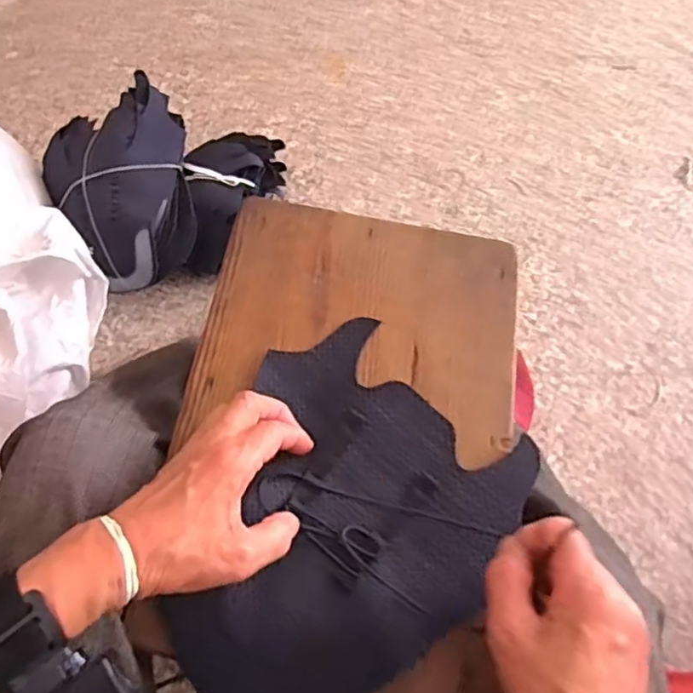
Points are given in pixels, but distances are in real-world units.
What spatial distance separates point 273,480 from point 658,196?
891 mm

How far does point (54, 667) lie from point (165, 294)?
65.2cm

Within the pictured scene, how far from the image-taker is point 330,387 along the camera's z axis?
469 mm

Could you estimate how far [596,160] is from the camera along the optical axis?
1.079 meters

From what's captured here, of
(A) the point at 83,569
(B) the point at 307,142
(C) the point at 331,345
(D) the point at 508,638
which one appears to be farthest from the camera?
(B) the point at 307,142

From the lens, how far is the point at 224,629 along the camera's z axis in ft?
1.340

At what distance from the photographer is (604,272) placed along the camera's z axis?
1006 mm

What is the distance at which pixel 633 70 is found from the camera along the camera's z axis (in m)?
1.156

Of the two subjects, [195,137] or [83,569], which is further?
[195,137]

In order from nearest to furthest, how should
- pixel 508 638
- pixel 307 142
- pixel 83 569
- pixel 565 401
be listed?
1. pixel 83 569
2. pixel 508 638
3. pixel 565 401
4. pixel 307 142

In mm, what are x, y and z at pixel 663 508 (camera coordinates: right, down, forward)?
(388, 194, 892)

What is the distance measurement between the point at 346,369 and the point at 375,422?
43 millimetres

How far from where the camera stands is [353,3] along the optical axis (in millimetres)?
1152

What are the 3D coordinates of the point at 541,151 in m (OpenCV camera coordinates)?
(0.318, -0.325, 1.070)

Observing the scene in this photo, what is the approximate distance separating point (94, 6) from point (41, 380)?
78.5 cm

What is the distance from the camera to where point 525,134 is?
42.53 inches

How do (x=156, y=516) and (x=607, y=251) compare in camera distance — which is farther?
(x=607, y=251)

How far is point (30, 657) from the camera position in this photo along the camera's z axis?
307 mm

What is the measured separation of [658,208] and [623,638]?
2.848ft

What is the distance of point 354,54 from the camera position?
1110 millimetres

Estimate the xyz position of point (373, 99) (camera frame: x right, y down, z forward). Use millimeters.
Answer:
(46, -431, 1082)

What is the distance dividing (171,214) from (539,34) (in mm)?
798
